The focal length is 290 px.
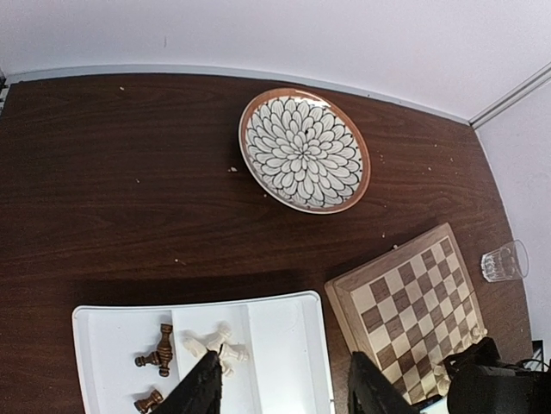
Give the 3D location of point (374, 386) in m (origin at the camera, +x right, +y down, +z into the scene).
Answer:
(0.025, 0.047, 0.068)

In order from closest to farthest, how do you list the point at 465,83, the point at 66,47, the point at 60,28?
the point at 60,28
the point at 66,47
the point at 465,83

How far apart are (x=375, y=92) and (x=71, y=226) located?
2.011 ft

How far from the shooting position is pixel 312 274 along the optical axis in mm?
374

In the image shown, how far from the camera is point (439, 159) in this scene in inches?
22.81

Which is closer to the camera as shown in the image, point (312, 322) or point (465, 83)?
point (312, 322)

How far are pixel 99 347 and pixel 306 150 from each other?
0.38m

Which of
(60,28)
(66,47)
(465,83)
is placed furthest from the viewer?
(465,83)

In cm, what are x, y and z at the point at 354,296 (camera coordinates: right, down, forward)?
(9.2, 10.5, 35.9)

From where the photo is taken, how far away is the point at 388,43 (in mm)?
445

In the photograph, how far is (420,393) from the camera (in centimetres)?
34.7

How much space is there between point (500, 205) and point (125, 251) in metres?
0.86

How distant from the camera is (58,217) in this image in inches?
10.77

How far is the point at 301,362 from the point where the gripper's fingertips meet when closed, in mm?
267

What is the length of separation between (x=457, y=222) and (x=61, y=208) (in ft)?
2.24

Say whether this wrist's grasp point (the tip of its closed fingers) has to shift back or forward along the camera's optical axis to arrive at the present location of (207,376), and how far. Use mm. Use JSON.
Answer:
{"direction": "back", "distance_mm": 18}

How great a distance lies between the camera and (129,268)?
0.29 metres

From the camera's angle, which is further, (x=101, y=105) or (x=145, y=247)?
(x=101, y=105)

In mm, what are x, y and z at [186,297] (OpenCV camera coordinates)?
(-110, 92, 307)

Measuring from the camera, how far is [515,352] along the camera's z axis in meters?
0.50

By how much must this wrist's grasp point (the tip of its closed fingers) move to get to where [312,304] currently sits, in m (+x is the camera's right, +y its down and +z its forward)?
(0.033, 0.050, 0.234)

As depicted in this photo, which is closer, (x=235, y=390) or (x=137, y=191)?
(x=235, y=390)

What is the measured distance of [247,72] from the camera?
458mm

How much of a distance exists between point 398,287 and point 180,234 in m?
0.31

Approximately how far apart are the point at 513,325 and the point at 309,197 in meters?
0.62

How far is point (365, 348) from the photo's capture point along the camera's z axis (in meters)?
0.34

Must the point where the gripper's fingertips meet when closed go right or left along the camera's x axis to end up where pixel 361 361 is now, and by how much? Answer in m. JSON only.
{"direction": "right", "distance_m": 0.024}
